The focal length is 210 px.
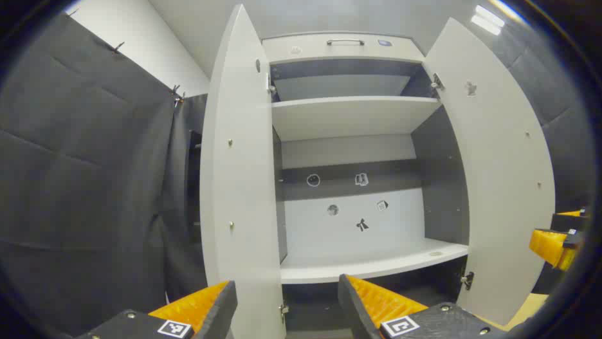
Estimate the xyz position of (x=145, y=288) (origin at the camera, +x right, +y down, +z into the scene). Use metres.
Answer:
(-0.736, 0.646, 0.608)

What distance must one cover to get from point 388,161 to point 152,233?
3.607 ft

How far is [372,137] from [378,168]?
12.0 cm

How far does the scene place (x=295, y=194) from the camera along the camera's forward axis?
635 millimetres

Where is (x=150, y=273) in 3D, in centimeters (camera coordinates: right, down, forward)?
(-72.0, 56.6, 67.3)

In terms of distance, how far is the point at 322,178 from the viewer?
64.6 cm

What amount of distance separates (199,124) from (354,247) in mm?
1035

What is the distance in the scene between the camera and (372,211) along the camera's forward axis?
622 millimetres

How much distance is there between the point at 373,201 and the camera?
628 millimetres

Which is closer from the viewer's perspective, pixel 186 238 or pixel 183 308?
pixel 183 308

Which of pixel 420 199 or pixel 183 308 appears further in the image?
pixel 420 199

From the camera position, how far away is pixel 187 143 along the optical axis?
975 mm

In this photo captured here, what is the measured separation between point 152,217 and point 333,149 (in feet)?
3.03

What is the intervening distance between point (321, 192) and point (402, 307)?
0.56 m

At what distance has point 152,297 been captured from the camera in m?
0.61

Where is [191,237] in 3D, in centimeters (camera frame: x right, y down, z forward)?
(-49.9, 35.3, 79.8)

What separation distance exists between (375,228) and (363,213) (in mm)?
70

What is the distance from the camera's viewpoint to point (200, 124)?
1.03 metres

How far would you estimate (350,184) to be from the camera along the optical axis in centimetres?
64.4

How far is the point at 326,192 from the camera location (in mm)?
640
